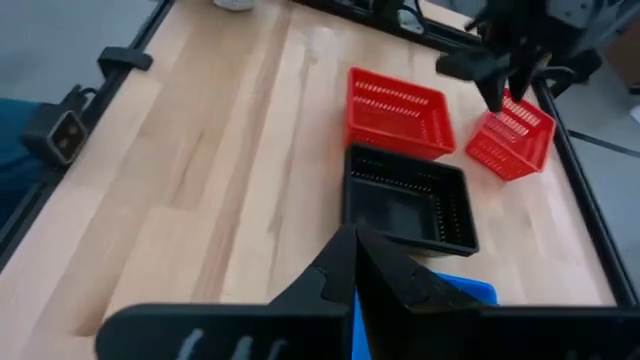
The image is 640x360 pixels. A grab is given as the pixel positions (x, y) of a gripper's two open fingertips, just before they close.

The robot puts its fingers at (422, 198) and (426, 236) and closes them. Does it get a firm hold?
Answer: No

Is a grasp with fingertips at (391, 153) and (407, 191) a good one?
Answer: No

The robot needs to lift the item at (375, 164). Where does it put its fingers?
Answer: [[415, 230], [417, 270]]

